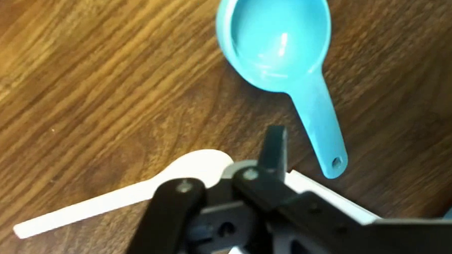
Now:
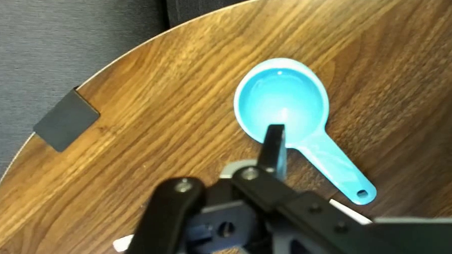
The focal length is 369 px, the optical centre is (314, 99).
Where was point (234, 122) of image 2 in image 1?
[173, 75]
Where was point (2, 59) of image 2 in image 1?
out of view
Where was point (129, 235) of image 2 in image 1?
[39, 219]
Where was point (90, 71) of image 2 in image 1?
hidden
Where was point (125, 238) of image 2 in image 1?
[31, 221]
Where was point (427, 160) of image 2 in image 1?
[403, 123]
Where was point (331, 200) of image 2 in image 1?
[292, 171]
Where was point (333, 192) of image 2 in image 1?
[295, 162]
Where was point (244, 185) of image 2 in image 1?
on the gripper
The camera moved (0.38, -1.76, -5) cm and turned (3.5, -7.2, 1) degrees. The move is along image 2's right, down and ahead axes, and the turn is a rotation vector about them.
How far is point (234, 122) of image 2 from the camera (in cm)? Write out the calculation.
Match in image 1: (173, 75)
Lens distortion: small
With the camera's turn undone = (173, 75) rotated by (-3.5, 7.2, -1) degrees = (224, 100)
Disparity in y = 100 - 122 = -22 px
Pixels from centre = 100 - 99 = 1 px
Depth = (focal length * move down - pixels from centre * move ahead) / disparity = (369 * (-1.76) - 1 * (-5)) / (-22) = (-649.44 - (-5)) / (-22) = -644.44 / (-22) = 29.3 cm
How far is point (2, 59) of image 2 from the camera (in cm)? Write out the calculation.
Match in image 1: out of view, so can't triangulate
Depth ≈ 92.9 cm
